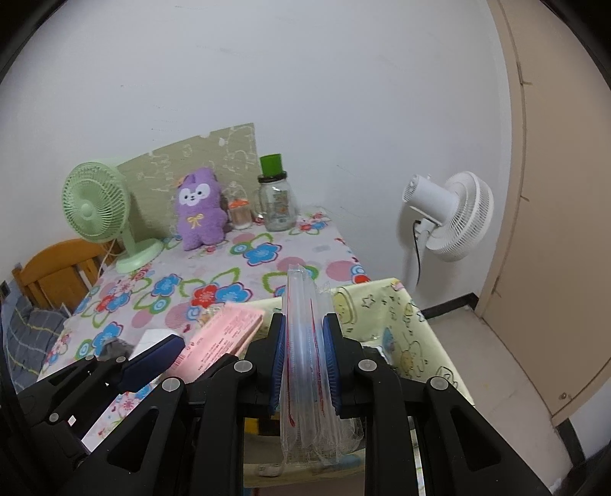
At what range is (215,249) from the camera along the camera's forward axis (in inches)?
21.56

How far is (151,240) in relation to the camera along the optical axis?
62.6cm

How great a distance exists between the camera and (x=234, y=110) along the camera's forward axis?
0.531m

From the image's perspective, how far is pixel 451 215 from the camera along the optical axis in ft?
1.857

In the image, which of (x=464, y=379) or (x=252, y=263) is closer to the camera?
(x=252, y=263)

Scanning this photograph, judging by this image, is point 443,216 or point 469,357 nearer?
point 443,216

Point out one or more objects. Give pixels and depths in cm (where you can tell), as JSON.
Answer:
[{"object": "white floor fan", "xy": [451, 218], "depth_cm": 56.9}, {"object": "wooden chair", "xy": [57, 274]}]

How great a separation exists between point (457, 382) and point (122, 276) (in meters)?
0.716

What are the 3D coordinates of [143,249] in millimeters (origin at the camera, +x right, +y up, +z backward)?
(-468, 35, -573)

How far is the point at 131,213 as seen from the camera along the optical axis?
0.612 m

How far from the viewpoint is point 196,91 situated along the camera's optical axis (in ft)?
1.565

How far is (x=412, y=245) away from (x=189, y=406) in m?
0.918

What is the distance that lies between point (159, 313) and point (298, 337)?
0.370 meters

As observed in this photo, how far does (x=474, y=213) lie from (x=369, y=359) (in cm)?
59.2

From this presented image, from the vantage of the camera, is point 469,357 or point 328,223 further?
point 469,357

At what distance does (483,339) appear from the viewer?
3.104 ft

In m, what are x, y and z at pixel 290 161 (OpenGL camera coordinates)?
(-0.038, 0.288, -0.634)

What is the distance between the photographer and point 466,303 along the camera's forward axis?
1.119 metres
